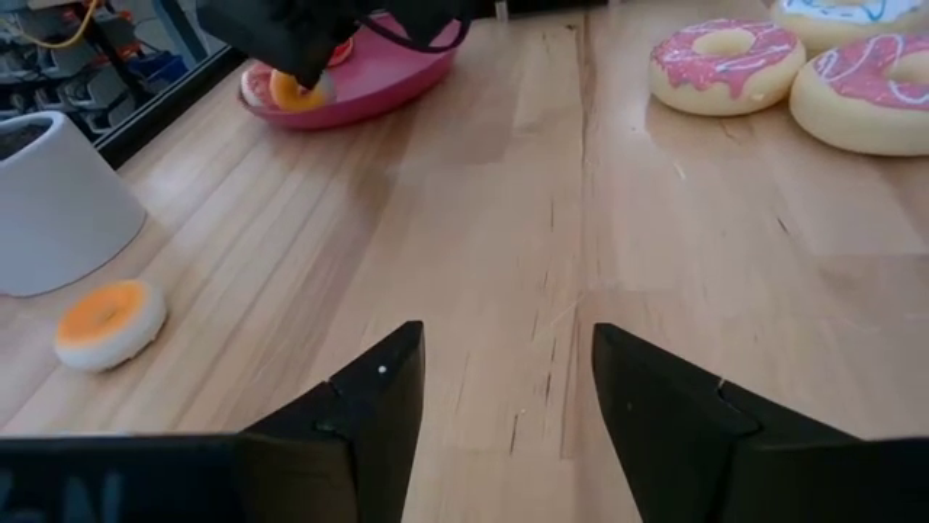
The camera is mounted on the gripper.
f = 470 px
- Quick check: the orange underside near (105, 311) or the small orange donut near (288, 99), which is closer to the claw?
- Looks like the orange underside.
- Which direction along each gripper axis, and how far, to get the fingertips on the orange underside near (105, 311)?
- In the gripper frame, the offset from the fingertips to the orange underside near (105, 311) is 18.8 cm to the left, 4.3 cm down and 10.9 cm forward.
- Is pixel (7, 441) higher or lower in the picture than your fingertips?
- In the picture, pixel (7, 441) appears lower than the fingertips.
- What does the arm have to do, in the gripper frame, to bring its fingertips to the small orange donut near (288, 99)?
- The gripper should go 14.1 cm to the left, 5.3 cm up and 26.1 cm forward.
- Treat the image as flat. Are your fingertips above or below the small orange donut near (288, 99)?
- In the image, the fingertips are below the small orange donut near (288, 99).
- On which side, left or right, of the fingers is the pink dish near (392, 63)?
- Left!
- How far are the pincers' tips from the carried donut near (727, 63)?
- 23.7 cm in a straight line.
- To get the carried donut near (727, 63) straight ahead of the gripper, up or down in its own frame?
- In the end effector's frame, the vertical direction toward the carried donut near (727, 63) is up.
